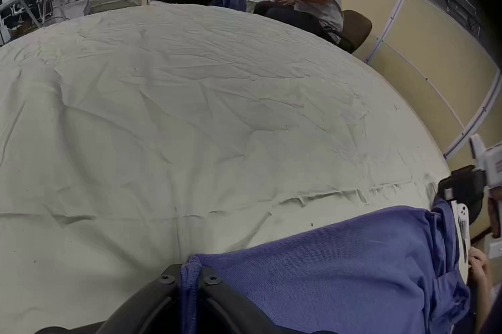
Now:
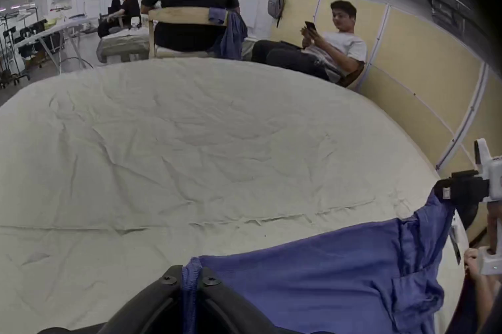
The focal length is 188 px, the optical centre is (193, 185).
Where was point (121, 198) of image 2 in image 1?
[68, 155]
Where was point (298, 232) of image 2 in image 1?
[349, 216]
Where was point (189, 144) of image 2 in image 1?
[184, 77]
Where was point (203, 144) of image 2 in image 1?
[204, 77]
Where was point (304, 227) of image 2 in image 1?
[355, 208]
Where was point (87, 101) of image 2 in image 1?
[56, 44]
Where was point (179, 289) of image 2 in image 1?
on the gripper
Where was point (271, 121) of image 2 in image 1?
[291, 66]
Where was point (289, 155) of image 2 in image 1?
[322, 107]
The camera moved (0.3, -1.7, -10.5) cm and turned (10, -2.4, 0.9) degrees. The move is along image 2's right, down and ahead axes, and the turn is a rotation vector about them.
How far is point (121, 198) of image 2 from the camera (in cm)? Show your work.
In image 1: (68, 155)
Lens distortion: too large to triangulate
Depth ≈ 23.5 cm
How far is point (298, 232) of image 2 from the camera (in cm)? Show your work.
In image 1: (349, 216)
Lens distortion: too large to triangulate
Depth ≈ 21.9 cm
